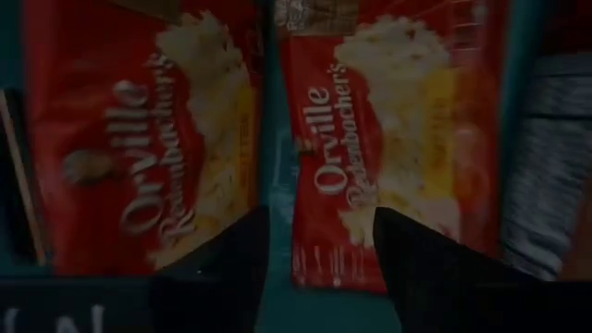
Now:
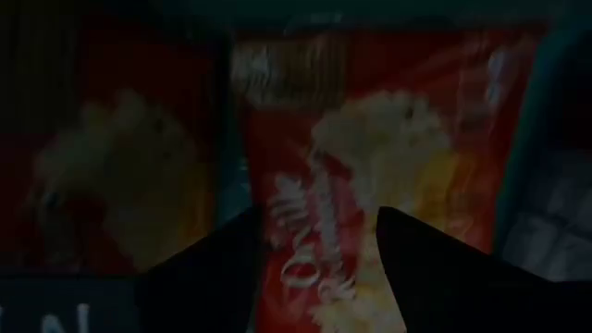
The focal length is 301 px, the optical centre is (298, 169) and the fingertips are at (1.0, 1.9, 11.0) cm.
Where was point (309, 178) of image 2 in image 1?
[335, 92]
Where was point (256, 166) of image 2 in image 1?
[292, 82]
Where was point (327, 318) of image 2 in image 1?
[355, 223]
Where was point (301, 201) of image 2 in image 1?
[329, 113]
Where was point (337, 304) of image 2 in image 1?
[363, 209]
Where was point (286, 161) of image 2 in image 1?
[316, 78]
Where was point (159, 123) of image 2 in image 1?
[225, 44]
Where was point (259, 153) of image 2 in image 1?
[295, 71]
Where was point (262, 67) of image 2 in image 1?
[297, 6]
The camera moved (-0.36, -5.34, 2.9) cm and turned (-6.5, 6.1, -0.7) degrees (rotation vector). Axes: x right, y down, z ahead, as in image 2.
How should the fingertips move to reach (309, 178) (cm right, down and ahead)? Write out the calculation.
Match in image 1: (335, 92)
Lens distortion: small
Corrected for the turn = (335, 92) rotated by (6.5, -6.1, 0.7) degrees = (305, 55)
Parallax in y = 55 - 178 = -123 px
Pixels from centre = 55 - 169 = -114 px
Depth = (focal length * move down - pixels from centre * move ahead) / parallax = (301 * (-5.34) - (-114) * 2.9) / (-123) = (-1607.34 - (-330.6)) / (-123) = -1276.74 / (-123) = 10.4 cm
Right of the camera = (x - centre x) * depth / focal length = (309 - 298) * 10.4 / 301 = 0.4 cm
Down from the camera = (y - centre y) * depth / focal length = (178 - 169) * 10.4 / 301 = 0.3 cm
From the fingertips = (right, down, depth) - fingertips = (0.4, 0.3, 10.4) - (1.0, 1.9, 11.0) = (-0.6, -1.6, -0.6) cm
If I closed now, would that point be between the fingertips? maybe
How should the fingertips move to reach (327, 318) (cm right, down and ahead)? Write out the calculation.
Match in image 1: (355, 223)
Lens distortion: small
Corrected for the turn = (355, 223) rotated by (6.5, -6.1, 0.7) degrees = (321, 188)
Parallax in y = 188 - 318 = -130 px
Pixels from centre = 188 - 169 = 19 px
Depth = (focal length * move down - pixels from centre * move ahead) / parallax = (301 * (-5.34) - 19 * 2.9) / (-130) = (-1607.34 - 55.1) / (-130) = -1662.44 / (-130) = 12.8 cm
Right of the camera = (x - centre x) * depth / focal length = (327 - 298) * 12.8 / 301 = 1.2 cm
Down from the camera = (y - centre y) * depth / focal length = (318 - 169) * 12.8 / 301 = 6.3 cm
From the fingertips = (right, down, depth) - fingertips = (1.2, 6.3, 12.8) - (1.0, 1.9, 11.0) = (0.2, 4.4, 1.8) cm
If I closed now, would that point be between the fingertips? no
